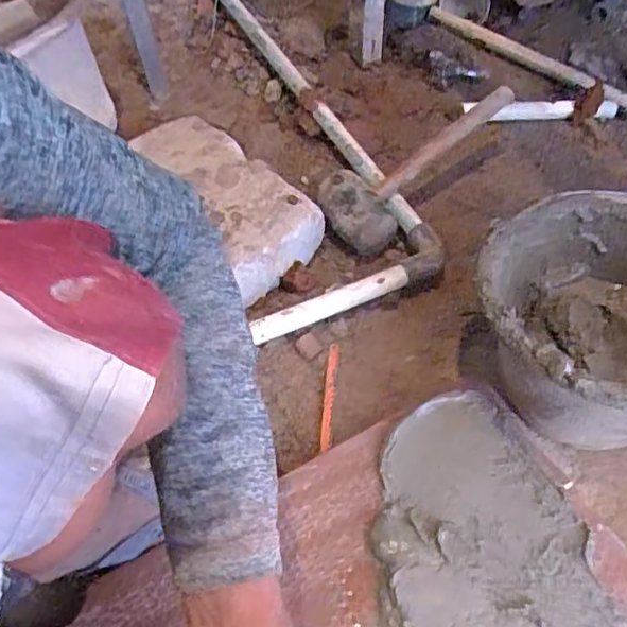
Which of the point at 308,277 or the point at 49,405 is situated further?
the point at 308,277

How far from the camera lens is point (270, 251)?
28.27 inches

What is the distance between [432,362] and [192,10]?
0.82 meters

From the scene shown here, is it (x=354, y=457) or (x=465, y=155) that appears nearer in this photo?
(x=354, y=457)

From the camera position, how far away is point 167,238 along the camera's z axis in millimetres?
348

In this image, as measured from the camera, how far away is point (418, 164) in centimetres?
78.7

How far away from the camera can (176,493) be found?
1.107 feet

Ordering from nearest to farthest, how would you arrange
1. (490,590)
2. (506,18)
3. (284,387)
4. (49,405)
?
(49,405)
(490,590)
(284,387)
(506,18)

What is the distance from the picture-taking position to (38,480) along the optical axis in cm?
24.3

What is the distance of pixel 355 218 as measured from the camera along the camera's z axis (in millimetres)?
767

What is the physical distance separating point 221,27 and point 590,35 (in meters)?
0.68

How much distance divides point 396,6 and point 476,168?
40.6 cm

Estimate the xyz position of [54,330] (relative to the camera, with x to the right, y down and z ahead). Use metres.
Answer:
(-0.088, 0.006, 0.220)

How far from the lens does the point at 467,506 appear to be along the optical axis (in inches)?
22.18

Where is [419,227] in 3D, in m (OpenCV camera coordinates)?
(0.133, -0.106, 0.771)

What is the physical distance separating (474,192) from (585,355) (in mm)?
376

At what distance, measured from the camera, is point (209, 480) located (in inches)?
13.21

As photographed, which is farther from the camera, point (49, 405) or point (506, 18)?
point (506, 18)

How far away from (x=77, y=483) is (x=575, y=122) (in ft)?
3.10

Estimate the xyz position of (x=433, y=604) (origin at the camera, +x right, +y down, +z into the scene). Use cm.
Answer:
(10.2, 24.8, 51.0)

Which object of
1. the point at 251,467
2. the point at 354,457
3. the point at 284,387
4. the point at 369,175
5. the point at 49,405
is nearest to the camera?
the point at 49,405

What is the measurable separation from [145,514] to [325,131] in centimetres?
57.1

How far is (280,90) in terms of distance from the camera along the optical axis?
1.01 m
